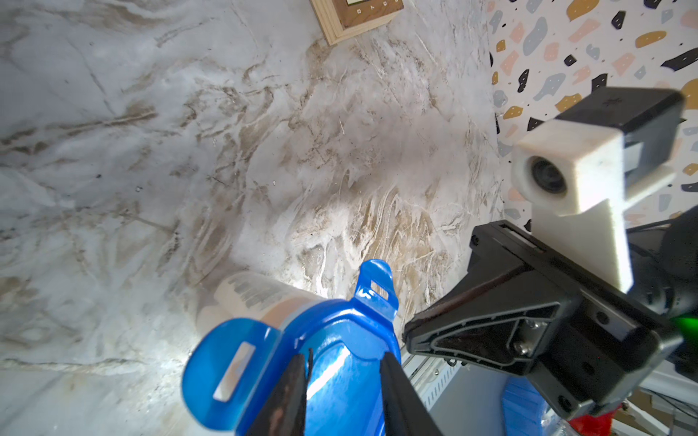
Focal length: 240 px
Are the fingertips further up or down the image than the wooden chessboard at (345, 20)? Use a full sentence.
The fingertips are further down in the image.
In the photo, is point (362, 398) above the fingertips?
No.
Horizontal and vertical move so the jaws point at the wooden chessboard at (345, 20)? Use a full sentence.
Relative to where the gripper currently aims, the wooden chessboard at (345, 20) lies 0.1 cm right and 15.3 cm up.
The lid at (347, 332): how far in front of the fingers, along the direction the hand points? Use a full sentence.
The gripper's remaining advance to be level with the lid at (347, 332) is 1.4 cm.
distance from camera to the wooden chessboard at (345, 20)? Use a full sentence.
Looking through the camera, the wooden chessboard at (345, 20) is about 25.4 cm away.
